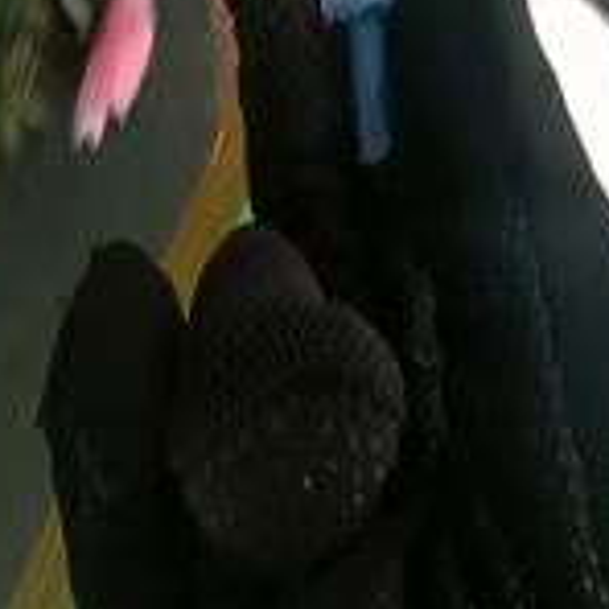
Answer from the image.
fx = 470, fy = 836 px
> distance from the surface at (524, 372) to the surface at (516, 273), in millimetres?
About 8mm.
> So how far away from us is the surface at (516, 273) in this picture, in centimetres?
About 6.6cm.
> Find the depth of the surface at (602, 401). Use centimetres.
About 6.6cm.
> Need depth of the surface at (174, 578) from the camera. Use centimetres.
About 6.4cm.
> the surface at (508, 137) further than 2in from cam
Yes.
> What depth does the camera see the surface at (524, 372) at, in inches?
About 2.5in.
